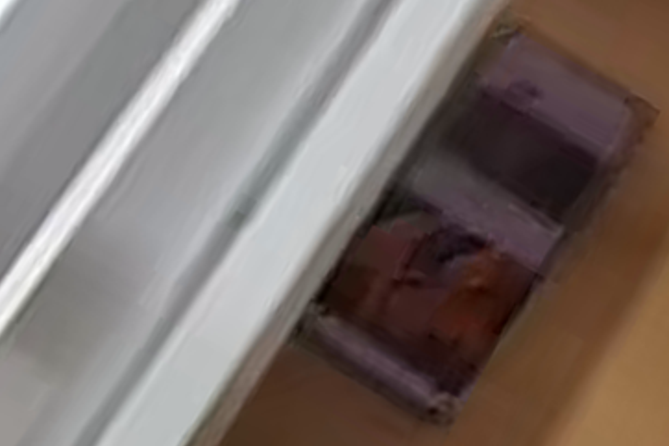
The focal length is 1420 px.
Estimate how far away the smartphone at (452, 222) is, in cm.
59.6
